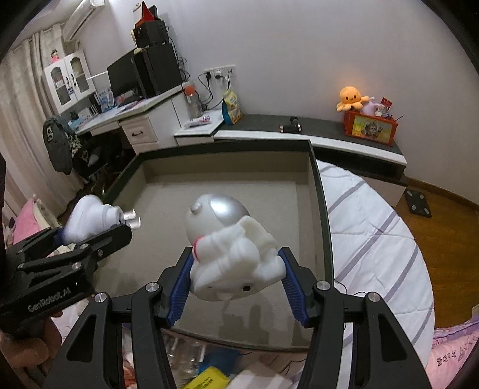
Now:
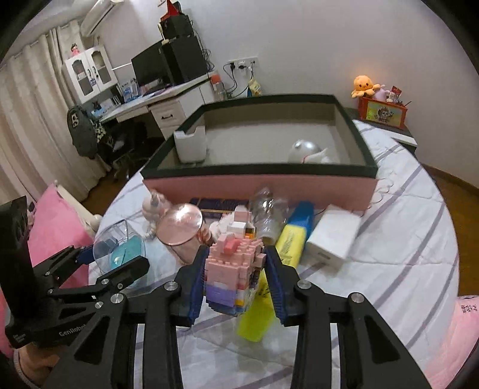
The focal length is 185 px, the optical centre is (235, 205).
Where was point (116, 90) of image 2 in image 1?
[93, 99]
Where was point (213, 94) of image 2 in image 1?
[187, 107]
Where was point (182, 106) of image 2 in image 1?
[152, 123]
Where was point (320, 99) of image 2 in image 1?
[289, 146]
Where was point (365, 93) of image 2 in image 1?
[352, 106]
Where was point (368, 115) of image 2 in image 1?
[354, 131]
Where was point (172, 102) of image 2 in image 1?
[141, 118]
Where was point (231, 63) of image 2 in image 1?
[207, 73]
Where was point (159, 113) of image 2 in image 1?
[130, 129]
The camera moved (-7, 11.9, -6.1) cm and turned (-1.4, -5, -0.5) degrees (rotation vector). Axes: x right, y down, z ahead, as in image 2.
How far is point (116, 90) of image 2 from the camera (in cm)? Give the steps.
In image 1: (93, 99)
Lens distortion: too large to triangulate
Depth: about 170.5 cm
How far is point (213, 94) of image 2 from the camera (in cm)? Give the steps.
In image 1: (187, 107)
Lens distortion: too large to triangulate
Depth: about 128.2 cm
